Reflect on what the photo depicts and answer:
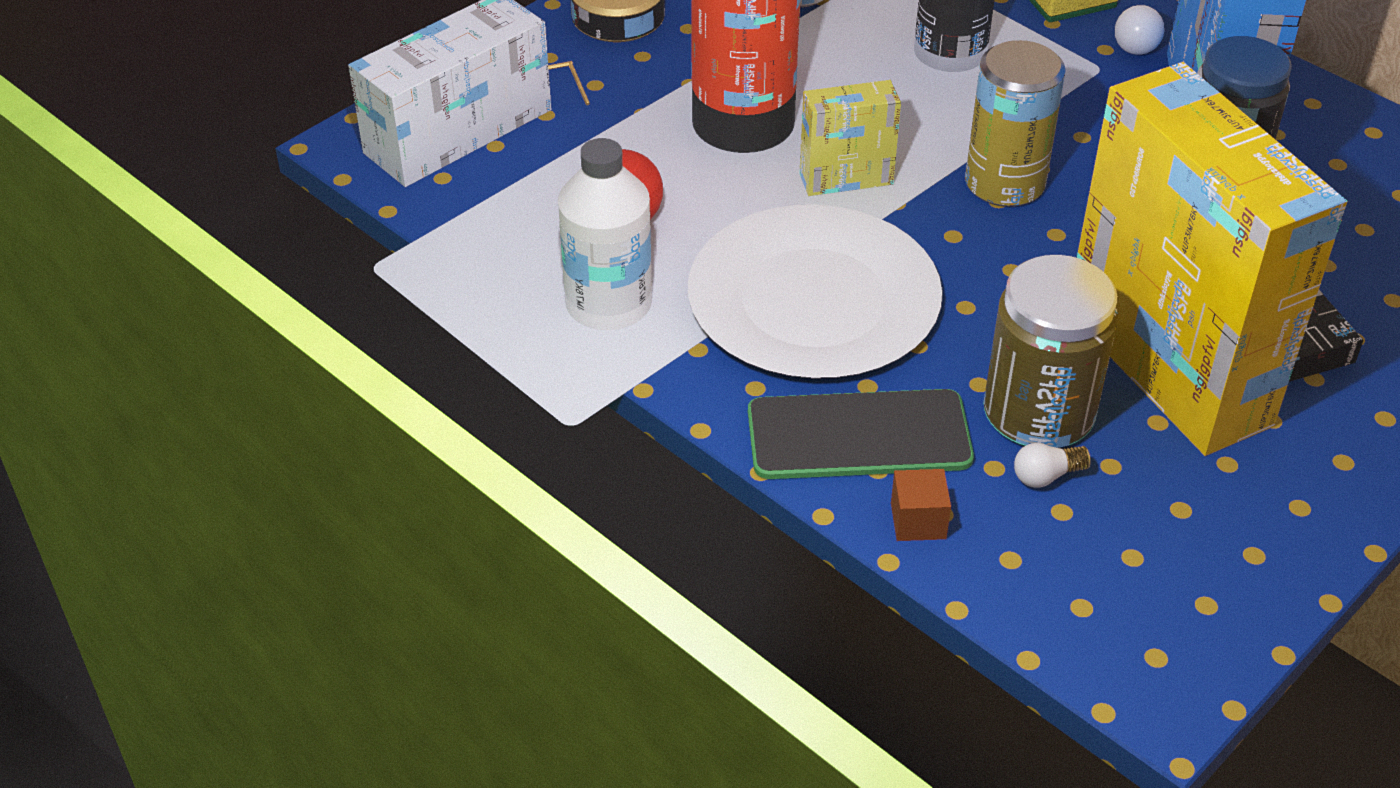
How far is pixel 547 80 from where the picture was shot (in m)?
1.57

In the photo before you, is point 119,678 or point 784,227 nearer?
point 784,227

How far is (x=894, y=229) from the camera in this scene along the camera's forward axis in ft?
4.82

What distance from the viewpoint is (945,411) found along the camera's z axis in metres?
1.34

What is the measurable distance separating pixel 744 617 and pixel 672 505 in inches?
7.32

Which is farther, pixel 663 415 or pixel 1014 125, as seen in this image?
pixel 1014 125

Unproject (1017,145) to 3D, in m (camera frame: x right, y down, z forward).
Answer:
(0.250, -0.195, 1.459)

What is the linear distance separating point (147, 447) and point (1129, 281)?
0.69 meters

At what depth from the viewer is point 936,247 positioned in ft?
4.84

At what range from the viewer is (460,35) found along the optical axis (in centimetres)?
151.9

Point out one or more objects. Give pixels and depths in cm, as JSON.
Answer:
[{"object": "can", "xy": [1014, 122], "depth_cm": 144.4}, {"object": "bottle", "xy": [605, 240], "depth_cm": 134.5}]

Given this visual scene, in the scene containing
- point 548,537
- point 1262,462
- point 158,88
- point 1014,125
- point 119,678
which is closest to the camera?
point 548,537

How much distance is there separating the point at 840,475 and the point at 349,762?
0.39 metres

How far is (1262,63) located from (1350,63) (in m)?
0.31

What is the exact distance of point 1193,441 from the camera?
1326mm

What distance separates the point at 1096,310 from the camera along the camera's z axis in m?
1.25

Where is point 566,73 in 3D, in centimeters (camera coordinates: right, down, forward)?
(-11.8, -28.2, 163.6)

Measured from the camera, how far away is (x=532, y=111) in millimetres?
1583
